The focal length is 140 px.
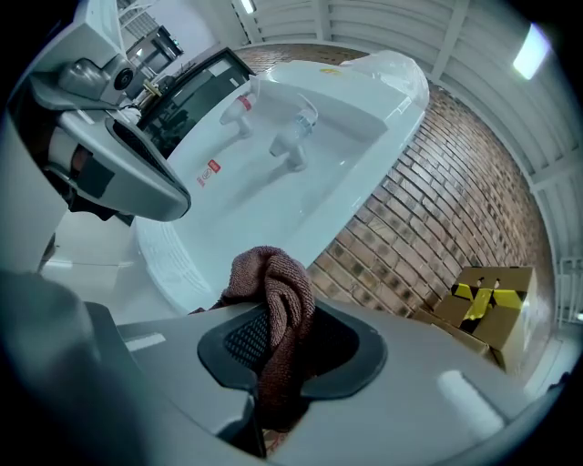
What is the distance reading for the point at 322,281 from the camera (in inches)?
19.67

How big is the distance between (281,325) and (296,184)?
0.455 feet

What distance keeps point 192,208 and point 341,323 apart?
0.229 m

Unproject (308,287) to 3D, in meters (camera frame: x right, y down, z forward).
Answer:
(0.010, 0.040, 0.090)

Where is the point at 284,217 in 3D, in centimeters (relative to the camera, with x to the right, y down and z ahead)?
(-1.0, -1.2, 15.0)

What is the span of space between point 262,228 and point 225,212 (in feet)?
0.196

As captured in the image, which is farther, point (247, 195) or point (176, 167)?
point (176, 167)

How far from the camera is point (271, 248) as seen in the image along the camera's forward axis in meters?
0.107

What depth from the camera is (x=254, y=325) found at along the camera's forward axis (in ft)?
0.222

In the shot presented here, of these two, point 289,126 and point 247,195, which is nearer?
point 289,126

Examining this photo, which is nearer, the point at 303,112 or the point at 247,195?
the point at 303,112

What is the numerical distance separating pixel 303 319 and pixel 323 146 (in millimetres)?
184

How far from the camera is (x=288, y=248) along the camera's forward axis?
0.116 m

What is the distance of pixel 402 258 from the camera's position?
1.471ft

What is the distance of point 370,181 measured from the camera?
0.364ft

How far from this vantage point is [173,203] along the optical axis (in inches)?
3.01

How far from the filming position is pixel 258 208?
0.521 ft

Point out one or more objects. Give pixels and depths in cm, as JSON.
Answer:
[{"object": "reddish-brown cloth", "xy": [273, 300], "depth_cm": 8.0}]
